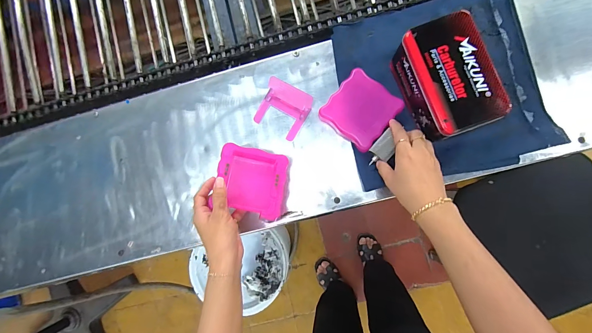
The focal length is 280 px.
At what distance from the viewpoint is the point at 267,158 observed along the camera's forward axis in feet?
1.530

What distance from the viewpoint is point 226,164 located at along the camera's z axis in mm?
442

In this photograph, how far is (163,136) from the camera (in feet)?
1.706

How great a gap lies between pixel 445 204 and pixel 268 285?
62.9 cm

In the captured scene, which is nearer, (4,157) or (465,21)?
(465,21)

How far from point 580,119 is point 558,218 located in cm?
31.9

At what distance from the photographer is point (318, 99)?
1.648ft

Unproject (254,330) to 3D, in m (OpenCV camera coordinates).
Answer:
(-0.176, 0.695, 1.199)

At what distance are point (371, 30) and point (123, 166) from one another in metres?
0.513

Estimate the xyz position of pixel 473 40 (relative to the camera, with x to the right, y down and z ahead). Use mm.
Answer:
(244, -173, 390)

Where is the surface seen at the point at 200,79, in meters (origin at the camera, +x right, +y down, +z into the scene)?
(-0.180, -0.165, 0.536)

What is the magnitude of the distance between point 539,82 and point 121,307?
1.626m

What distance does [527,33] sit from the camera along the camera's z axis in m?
0.484

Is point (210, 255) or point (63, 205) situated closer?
point (210, 255)

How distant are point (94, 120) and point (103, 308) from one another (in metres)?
1.105

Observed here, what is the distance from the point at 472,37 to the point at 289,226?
95.9 centimetres

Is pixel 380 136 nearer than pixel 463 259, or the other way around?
pixel 463 259

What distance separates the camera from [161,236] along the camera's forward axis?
19.89 inches

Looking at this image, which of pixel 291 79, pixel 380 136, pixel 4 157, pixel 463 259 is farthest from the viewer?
pixel 4 157

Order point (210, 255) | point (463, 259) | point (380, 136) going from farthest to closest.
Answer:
point (380, 136), point (210, 255), point (463, 259)

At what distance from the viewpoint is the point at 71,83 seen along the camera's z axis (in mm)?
782

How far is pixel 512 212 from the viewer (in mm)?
682

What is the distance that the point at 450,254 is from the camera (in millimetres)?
340
